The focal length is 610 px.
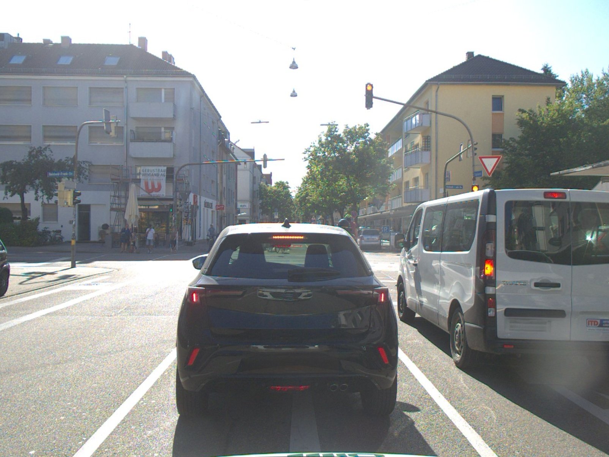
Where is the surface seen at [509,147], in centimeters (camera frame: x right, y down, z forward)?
(1575, -591, 4722)

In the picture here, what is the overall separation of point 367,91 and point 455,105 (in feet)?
88.7

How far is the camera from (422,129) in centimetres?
4941

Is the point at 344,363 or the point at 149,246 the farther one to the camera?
the point at 149,246

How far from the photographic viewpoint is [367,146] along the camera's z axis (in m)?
53.4

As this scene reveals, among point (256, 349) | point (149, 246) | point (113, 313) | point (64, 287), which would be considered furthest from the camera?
point (149, 246)

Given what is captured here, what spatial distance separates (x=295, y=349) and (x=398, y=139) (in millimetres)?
65709

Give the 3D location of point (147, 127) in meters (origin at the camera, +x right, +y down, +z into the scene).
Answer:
(-11.91, -7.36, 46.64)

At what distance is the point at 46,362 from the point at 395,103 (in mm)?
17446

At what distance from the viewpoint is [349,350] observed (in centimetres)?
461

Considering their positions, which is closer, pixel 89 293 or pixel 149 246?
pixel 89 293

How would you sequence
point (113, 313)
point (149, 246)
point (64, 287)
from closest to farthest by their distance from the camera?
point (113, 313) → point (64, 287) → point (149, 246)

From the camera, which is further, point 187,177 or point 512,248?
point 187,177

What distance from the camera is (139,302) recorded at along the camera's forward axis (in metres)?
12.5

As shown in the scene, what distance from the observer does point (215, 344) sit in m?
4.62

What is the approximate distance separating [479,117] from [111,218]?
29.1 meters

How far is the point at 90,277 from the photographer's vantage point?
19172 mm

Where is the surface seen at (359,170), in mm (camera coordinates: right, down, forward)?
(4691, -4682, 52292)

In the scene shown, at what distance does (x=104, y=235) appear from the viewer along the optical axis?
40.7 meters

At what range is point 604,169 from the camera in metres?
15.2

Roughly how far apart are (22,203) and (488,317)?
136 feet

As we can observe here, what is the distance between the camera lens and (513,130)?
155 ft

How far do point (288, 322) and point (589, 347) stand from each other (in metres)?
3.37
